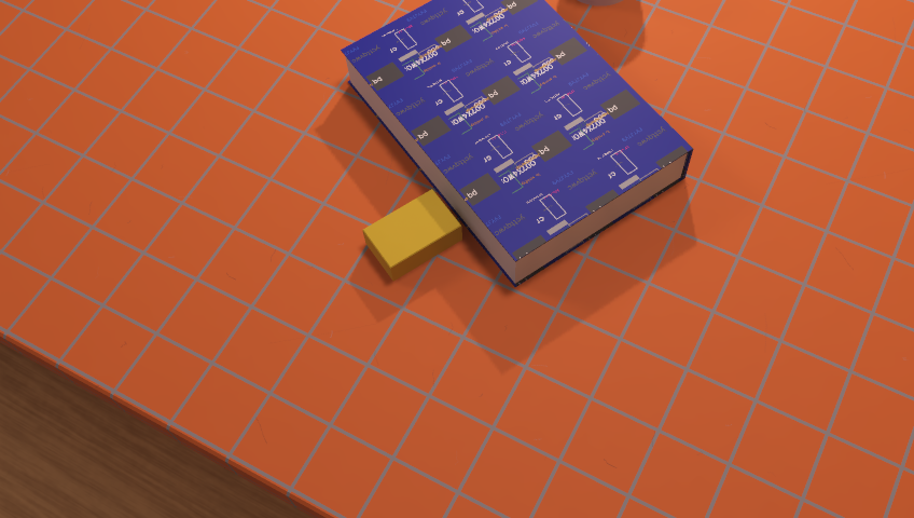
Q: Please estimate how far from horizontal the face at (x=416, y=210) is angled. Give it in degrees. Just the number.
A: 0
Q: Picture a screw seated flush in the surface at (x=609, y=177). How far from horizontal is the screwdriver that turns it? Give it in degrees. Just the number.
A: 90
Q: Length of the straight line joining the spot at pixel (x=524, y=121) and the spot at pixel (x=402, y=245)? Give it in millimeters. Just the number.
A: 116
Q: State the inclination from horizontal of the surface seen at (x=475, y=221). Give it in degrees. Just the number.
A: 89
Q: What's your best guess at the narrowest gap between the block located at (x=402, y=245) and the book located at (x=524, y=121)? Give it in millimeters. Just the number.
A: 7
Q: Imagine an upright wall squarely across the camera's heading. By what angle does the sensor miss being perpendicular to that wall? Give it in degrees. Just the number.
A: 29
